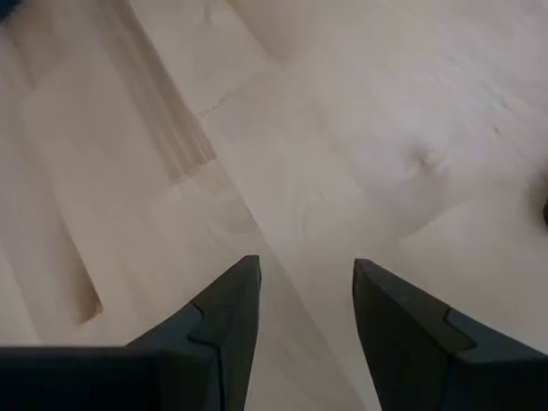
**Question:** Could you check if point <420, 385> is closer to the camera than 16 cm?
**Answer:** Yes

**Question:** Which one is closer to the lens, point <420, 335> or point <196, 168>, in this image?
**Answer:** point <420, 335>

**Question:** Is the separation between point <244, 184> and the camera under 40 cm?
**Answer:** Yes

**Question:** Estimate the real-world distance between point <386, 115> and point <420, 335>. (Unit: centimetres) Number only.
**Answer:** 10.9

**Question:** Could you work out the distance between point <196, 168> and point <362, 17>? (Unit: centimetres) Number only.
**Answer:** 10.0

**Question:** Determine the distance from point <244, 184> to point <420, 385>. (Unit: centimetres) Number only.
**Answer:** 12.0

**Question:** Tell me the distance from the viewpoint to point <337, 97>. (Unit: centimetres) Number only.
**Answer:** 16.1

